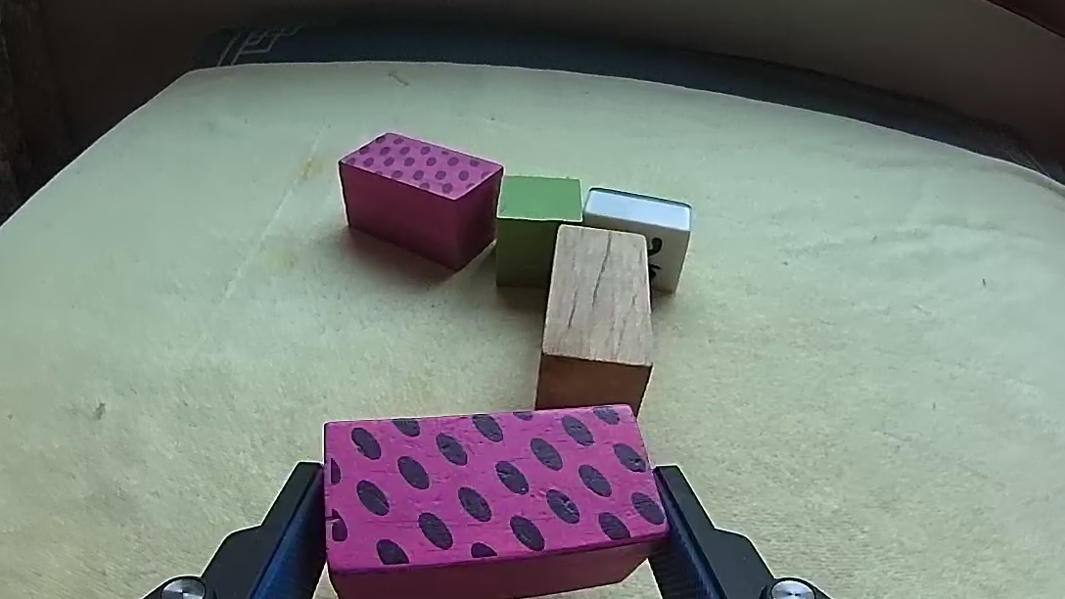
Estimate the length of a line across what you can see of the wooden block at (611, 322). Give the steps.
Actual size ≈ 2.8 cm
Opposite edges: (546, 315), (650, 327)
Size in the image = √((650 - 546)² + (327 - 315)²) = 105 px
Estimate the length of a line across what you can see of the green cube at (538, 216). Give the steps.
Actual size ≈ 3.9 cm
Opposite edges: (534, 285), (541, 177)
Size in the image = √((541 - 534)² + (285 - 177)²) = 108 px
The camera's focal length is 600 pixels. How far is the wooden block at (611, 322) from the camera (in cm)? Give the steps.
Depth = focal length × actual size / size in the image = 600 × 2.8 / 105 = 16.0 cm
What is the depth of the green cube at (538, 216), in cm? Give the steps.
Depth = focal length × actual size / size in the image = 600 × 3.9 / 108 = 21.7 cm
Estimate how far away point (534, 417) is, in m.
0.108
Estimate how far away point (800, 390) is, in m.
0.175
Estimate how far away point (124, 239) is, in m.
0.241
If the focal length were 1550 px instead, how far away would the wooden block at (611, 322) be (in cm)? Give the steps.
Depth = focal length × actual size / size in the image = 1550 × 2.8 / 105 = 41.3 cm
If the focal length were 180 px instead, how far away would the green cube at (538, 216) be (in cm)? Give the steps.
Depth = focal length × actual size / size in the image = 180 × 3.9 / 108 = 6.5 cm
